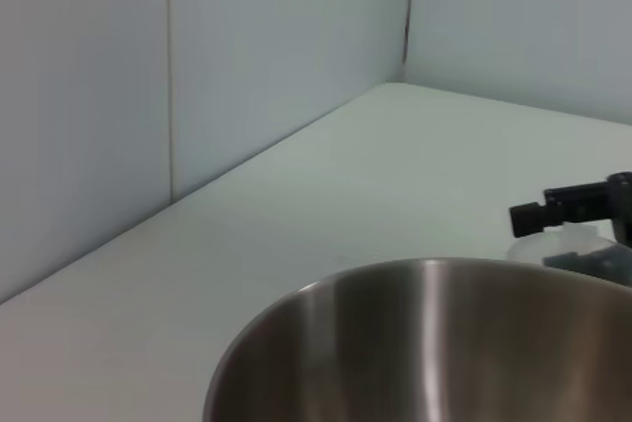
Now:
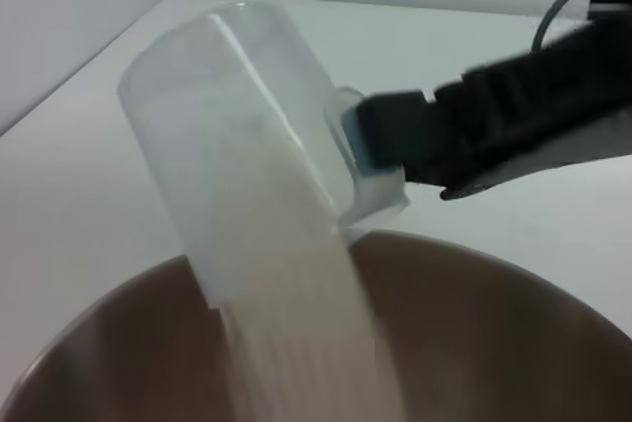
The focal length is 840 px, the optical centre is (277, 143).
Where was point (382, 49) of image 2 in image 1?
[588, 155]
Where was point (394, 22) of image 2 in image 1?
[603, 134]
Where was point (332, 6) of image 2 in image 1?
[540, 112]
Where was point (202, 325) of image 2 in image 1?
[397, 335]
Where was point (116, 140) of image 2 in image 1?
[322, 194]
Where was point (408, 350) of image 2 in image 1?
[594, 401]
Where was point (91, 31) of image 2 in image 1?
[310, 102]
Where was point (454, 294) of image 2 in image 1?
out of view
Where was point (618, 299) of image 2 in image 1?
out of view
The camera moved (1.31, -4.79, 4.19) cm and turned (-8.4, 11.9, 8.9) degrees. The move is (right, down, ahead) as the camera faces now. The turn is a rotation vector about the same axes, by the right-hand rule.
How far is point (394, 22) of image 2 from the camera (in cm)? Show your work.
Same point in image 1: (603, 134)
Lens distortion: small
With the camera's turn undone = (603, 134) rotated by (8.4, -11.9, -8.9) degrees = (404, -22)
Parallax in y = -22 - 22 = -44 px
Pixels from centre = -22 - 143 = -165 px
Depth = (focal length × move down - pixels from centre × move ahead) / parallax = (840 × (-4.79) - (-165) × 4.19) / (-44) = (-4023.6 - (-691.35)) / (-44) = -3332.25 / (-44) = 75.7 cm
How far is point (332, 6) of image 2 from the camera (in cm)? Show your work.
Same point in image 1: (540, 112)
Lens distortion: small
With the camera's turn undone = (540, 112) rotated by (8.4, -11.9, -8.9) degrees = (344, -35)
Parallax in y = -35 - 6 = -41 px
Pixels from centre = -35 - 143 = -178 px
Depth = (focal length × move down - pixels from centre × move ahead) / parallax = (840 × (-4.79) - (-178) × 4.19) / (-41) = (-4023.6 - (-745.82)) / (-41) = -3277.78 / (-41) = 79.9 cm
